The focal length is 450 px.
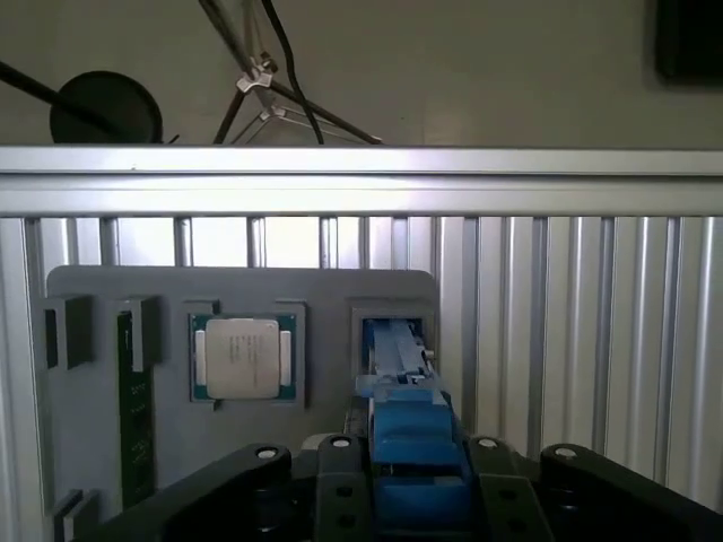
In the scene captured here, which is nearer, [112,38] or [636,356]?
[636,356]

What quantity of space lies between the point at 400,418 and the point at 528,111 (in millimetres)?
1101

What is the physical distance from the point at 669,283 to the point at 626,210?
53mm

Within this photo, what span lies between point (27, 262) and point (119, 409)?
0.097 metres

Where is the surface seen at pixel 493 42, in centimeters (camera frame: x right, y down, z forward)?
(31.1, -55.4, 104.6)

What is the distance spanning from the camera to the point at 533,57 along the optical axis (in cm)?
105.4

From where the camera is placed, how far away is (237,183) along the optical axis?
0.808 ft

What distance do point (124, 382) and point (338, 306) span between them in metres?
0.114

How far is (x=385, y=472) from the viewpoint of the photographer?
110mm

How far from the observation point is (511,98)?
105.1cm

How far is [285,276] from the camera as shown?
23.7 centimetres

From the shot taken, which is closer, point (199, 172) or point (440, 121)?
point (199, 172)

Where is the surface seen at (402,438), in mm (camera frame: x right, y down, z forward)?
(11, 41, 113)

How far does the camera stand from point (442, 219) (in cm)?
26.0

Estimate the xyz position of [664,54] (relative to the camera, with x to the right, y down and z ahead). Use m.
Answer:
(0.726, -0.532, 1.057)

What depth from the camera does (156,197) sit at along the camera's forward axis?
9.55 inches

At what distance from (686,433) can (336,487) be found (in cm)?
28.1

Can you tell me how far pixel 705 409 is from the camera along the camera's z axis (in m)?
0.274

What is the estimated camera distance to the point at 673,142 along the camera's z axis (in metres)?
1.086

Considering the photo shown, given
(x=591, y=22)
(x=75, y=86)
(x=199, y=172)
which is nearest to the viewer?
(x=199, y=172)

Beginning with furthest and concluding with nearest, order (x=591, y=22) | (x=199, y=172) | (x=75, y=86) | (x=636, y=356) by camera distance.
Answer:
(x=591, y=22) → (x=75, y=86) → (x=636, y=356) → (x=199, y=172)

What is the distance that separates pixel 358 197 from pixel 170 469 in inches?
7.21
